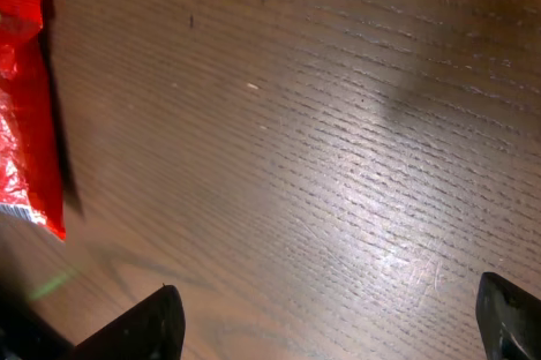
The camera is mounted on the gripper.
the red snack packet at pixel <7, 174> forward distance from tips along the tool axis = 0.123m.
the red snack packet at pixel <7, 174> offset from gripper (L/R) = Left 0.184m.
